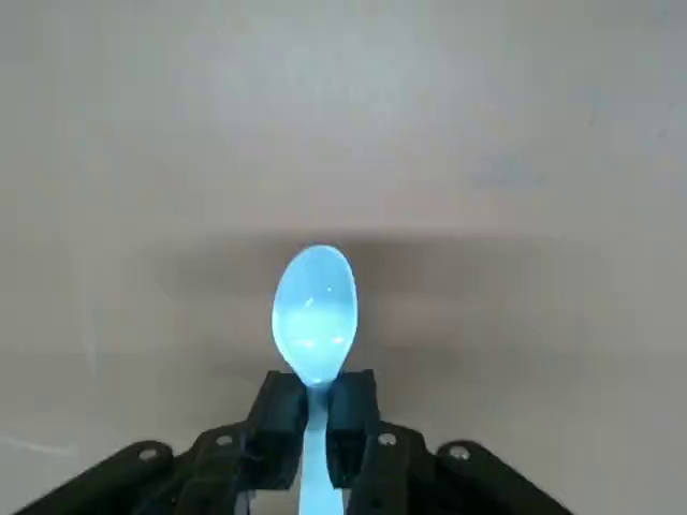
- From the camera's point of view, how much farther is pixel (x=34, y=373) than pixel (x=568, y=76)?
- 0.041 m
- Roughly how far is pixel (x=542, y=166) from the blue spoon at (x=315, y=317) in the actual scene?
- 0.143 m
- How far is pixel (x=64, y=348) from pixel (x=529, y=318)?
- 0.259 m
